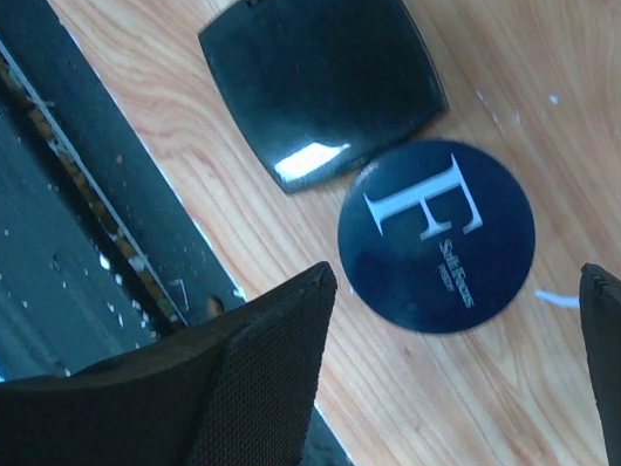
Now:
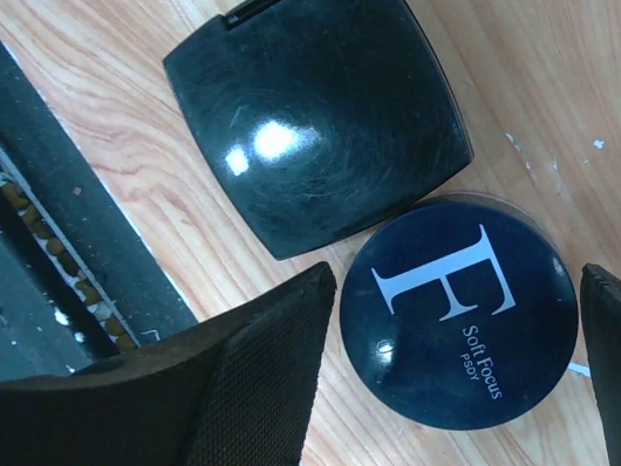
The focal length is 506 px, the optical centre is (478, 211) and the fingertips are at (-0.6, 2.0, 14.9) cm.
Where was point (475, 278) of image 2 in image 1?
[448, 200]
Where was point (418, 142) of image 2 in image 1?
[403, 95]
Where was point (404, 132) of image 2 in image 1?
[391, 88]
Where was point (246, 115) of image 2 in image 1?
[264, 77]
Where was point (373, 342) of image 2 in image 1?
[365, 258]
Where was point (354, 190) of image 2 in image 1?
[349, 135]
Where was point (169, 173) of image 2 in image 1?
[198, 135]
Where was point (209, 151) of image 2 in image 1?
[234, 109]
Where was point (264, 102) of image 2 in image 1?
[278, 65]
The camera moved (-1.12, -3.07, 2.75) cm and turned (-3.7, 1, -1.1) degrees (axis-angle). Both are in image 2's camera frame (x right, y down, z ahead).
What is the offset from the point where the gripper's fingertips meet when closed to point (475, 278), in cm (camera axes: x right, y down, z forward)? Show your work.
Same point in image 1: (448, 200)
Lens distortion: small
With the camera's turn undone = (448, 200) rotated by (3.7, -1, 1.1) degrees = (440, 167)
Shift in y = 167 - 278 = -111 px
Pixels from centre = 167 - 211 = -44 px
Depth = (focal length * move down - pixels from centre * move ahead) / shift = (506 * (-3.07) - (-44) * 2.75) / (-111) = (-1553.42 - (-121)) / (-111) = -1432.42 / (-111) = 12.9 cm
Right of the camera = (x - centre x) * depth / focal length = (475 - 478) * 12.9 / 506 = -0.1 cm
Down from the camera = (y - centre y) * depth / focal length = (278 - 211) * 12.9 / 506 = 1.7 cm
From the fingertips = (right, down, depth) - fingertips = (-0.1, 1.7, 12.9) - (-0.6, 2.0, 14.9) = (0.5, -0.3, -2.0) cm
Would the fingertips close on that exact spot? maybe
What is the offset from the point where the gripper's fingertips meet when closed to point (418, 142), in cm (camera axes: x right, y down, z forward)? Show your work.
Same point in image 1: (403, 95)
Lens distortion: small
With the camera's turn undone = (403, 95) rotated by (3.7, -1, 1.1) degrees = (395, 58)
Shift in y = 58 - 142 = -84 px
Pixels from centre = 58 - 211 = -153 px
Depth = (focal length * move down - pixels from centre * move ahead) / shift = (506 * (-3.07) - (-153) * 2.75) / (-84) = (-1553.42 - (-420.75)) / (-84) = -1132.67 / (-84) = 13.5 cm
Right of the camera = (x - centre x) * depth / focal length = (418 - 478) * 13.5 / 506 = -1.6 cm
Down from the camera = (y - centre y) * depth / focal length = (142 - 211) * 13.5 / 506 = -1.8 cm
From the fingertips = (right, down, depth) - fingertips = (-1.6, -1.8, 13.5) - (-0.6, 2.0, 14.9) = (-1.0, -3.8, -1.4) cm
Would the fingertips close on that exact spot? no
